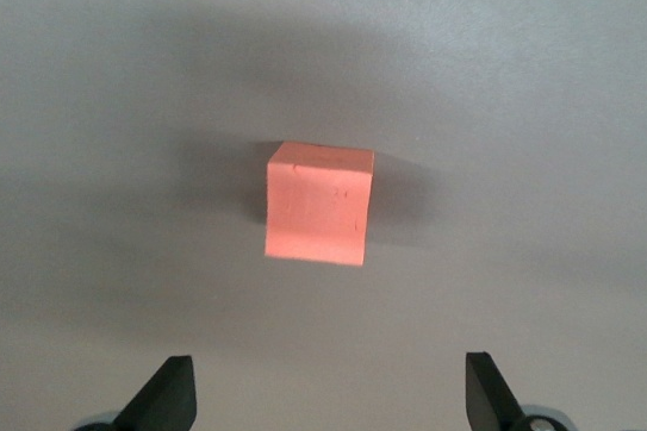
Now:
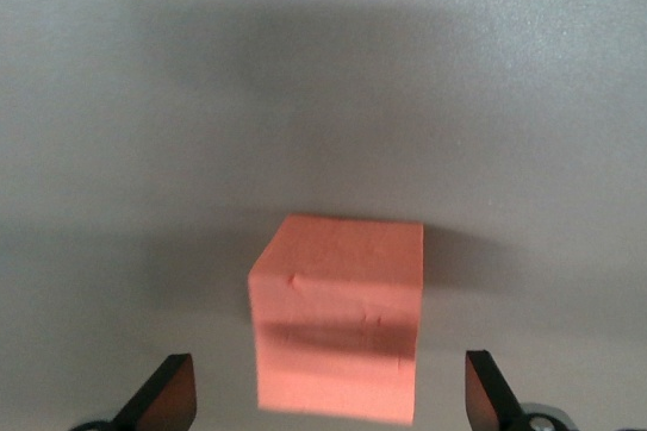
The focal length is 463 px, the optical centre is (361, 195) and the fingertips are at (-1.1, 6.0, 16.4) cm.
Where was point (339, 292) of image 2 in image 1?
[322, 175]
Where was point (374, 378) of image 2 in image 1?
[340, 234]
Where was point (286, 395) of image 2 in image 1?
[283, 248]
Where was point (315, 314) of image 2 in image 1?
[307, 190]
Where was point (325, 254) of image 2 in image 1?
[313, 158]
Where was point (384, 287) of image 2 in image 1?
[349, 172]
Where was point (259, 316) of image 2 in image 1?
[271, 190]
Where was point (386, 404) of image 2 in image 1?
[346, 252]
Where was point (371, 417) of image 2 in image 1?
[336, 261]
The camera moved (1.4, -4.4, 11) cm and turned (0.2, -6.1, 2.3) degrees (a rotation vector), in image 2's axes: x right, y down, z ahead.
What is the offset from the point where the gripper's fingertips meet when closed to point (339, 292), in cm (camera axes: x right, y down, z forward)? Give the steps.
Same point in image 1: (322, 175)
Lens distortion: small
Corrected for the turn = (322, 175) rotated by (-0.2, 6.1, -2.3) degrees = (371, 177)
Disparity in y = 177 - 292 = -115 px
Pixels from centre = 177 - 195 = -18 px
Depth = (focal length · move down - pixels from centre · move ahead) / disparity = (463 · (-4.4) - (-18) · 11) / (-115) = (-2037.2 - (-198)) / (-115) = -1839.2 / (-115) = 16.0 cm
Right of the camera = (x - centre x) · depth / focal length = (339 - 361) · 16.0 / 463 = -0.8 cm
Down from the camera = (y - centre y) · depth / focal length = (292 - 195) · 16.0 / 463 = 3.4 cm
Offset = (right, down, depth) - fingertips = (-0.8, 3.4, 16.0) - (-1.1, 6.0, 16.4) = (0.3, -2.6, -0.4) cm
Between the fingers? no
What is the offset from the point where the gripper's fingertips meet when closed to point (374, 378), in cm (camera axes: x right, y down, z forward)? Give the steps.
Same point in image 1: (340, 234)
Lens distortion: small
Corrected for the turn = (340, 234) rotated by (-0.2, 6.1, -2.3) degrees = (391, 235)
Disparity in y = 235 - 378 = -143 px
Pixels from centre = 235 - 195 = 40 px
Depth = (focal length · move down - pixels from centre · move ahead) / disparity = (463 · (-4.4) - 40 · 11) / (-143) = (-2037.2 - 440) / (-143) = -2477.2 / (-143) = 17.3 cm
Right of the camera = (x - centre x) · depth / focal length = (374 - 361) · 17.3 / 463 = 0.5 cm
Down from the camera = (y - centre y) · depth / focal length = (378 - 195) · 17.3 / 463 = 6.8 cm
Offset = (right, down, depth) - fingertips = (0.5, 6.8, 17.3) - (-1.1, 6.0, 16.4) = (1.6, 0.8, 0.9) cm
Between the fingers? maybe
